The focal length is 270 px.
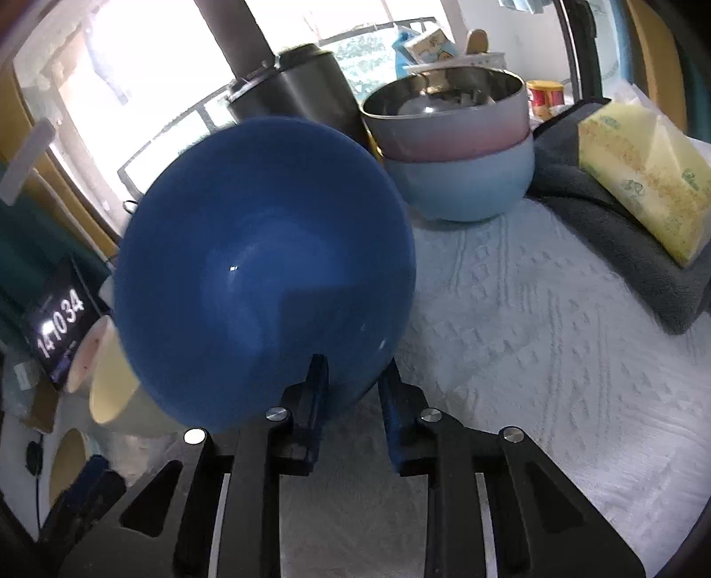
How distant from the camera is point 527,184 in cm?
15.1

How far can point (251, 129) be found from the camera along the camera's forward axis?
0.12m

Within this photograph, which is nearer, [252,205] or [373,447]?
[373,447]

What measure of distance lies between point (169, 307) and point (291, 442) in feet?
0.42

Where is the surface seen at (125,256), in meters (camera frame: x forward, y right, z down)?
(0.121, -0.134, -0.020)

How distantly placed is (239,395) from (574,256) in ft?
0.73

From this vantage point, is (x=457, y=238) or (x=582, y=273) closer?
(x=582, y=273)

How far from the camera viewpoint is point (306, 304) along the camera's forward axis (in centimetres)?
15.9

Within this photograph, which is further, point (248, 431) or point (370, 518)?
point (370, 518)

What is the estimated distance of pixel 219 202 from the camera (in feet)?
0.50

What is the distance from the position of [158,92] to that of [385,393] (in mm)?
2050

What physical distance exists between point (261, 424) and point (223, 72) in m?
1.94

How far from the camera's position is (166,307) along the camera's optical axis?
5.60 inches

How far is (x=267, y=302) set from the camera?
0.547 ft

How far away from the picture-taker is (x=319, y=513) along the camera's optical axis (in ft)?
0.34

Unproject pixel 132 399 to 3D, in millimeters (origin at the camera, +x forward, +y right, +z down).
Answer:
(114, -130, 65)

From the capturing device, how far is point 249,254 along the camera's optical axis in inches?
6.70

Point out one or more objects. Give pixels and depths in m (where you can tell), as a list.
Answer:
- yellow tissue pack (644, 174)
- large blue bowl (262, 276): 0.170 m
- dark cooker (297, 89): 0.132 m
